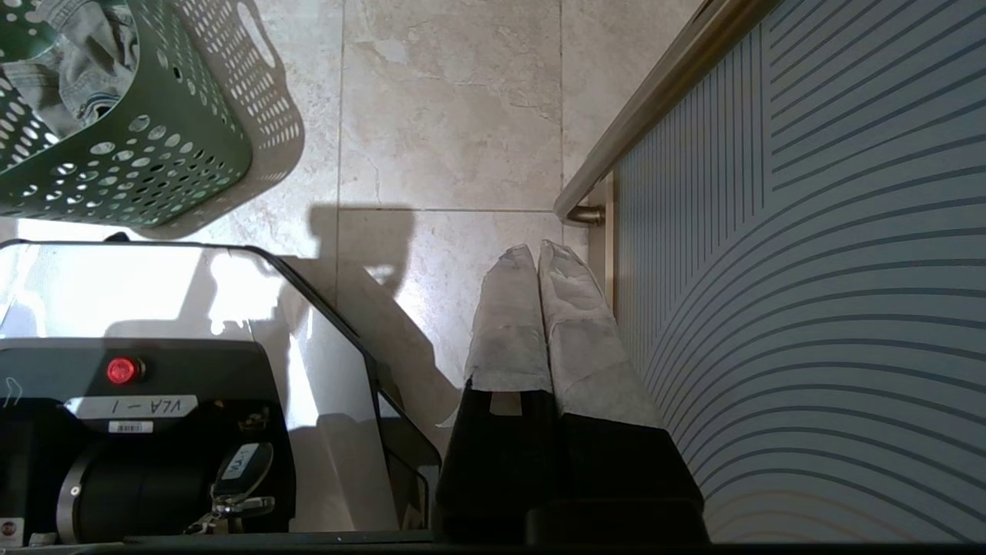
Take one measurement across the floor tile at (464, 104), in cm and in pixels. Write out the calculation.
Real size ≈ 32.2 cm
Edges: (343, 104), (559, 104)
Apparent size = 559 - 343 = 216 px
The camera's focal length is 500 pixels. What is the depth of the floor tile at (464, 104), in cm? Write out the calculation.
Distance = focal length · real size / apparent size = 500 · 32.2 / 216 = 74.5 cm
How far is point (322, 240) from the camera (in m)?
0.72
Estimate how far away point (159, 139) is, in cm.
48.9
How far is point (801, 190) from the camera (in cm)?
27.1
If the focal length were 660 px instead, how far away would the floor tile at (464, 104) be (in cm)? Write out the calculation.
Distance = focal length · real size / apparent size = 660 · 32.2 / 216 = 98.4 cm
